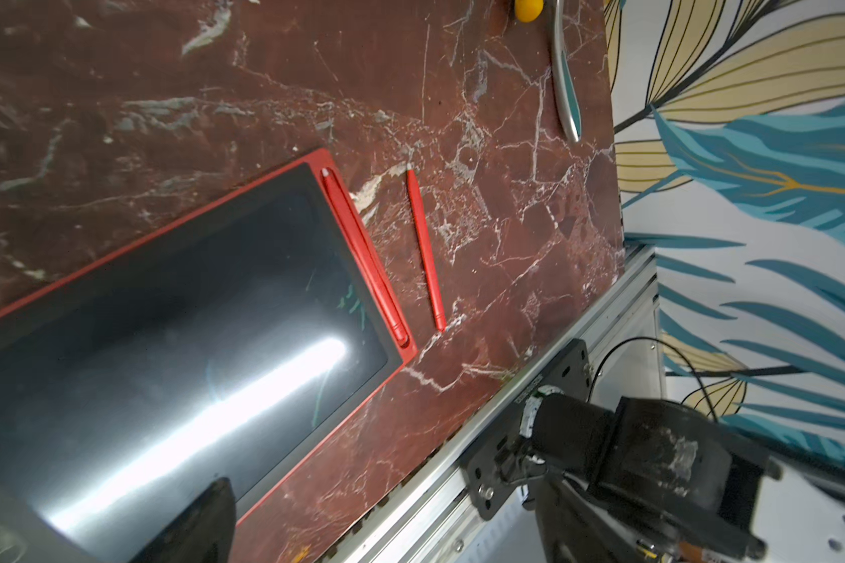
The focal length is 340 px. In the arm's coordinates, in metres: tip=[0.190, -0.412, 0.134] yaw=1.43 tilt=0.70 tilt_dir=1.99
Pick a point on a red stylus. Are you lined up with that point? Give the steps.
Red stylus: at (410, 175)
Going straight down, the gripper lands at: (264, 374)
Error right in the picture ≈ 0.103 m
Error up in the picture ≈ 0.113 m
Picture right, in the arm's axes = (cos(yaw), sin(yaw)) = (cos(1.43), sin(1.43)) = (0.140, 0.990)
Picture up, in the arm's axes = (-sin(yaw), cos(yaw)) = (-0.990, 0.140)
Move = error right × picture right + error up × picture up = 0.103 × (0.140, 0.990) + 0.113 × (-0.990, 0.140) = (-0.097, 0.118) m
Goal = tip + move = (0.190, -0.412) + (-0.097, 0.118) = (0.093, -0.294) m
Length of the move = √((-0.097)² + 0.118²) = 0.153 m
Lined up (within 0.02 m)? 0.153 ≥ 0.02, so no
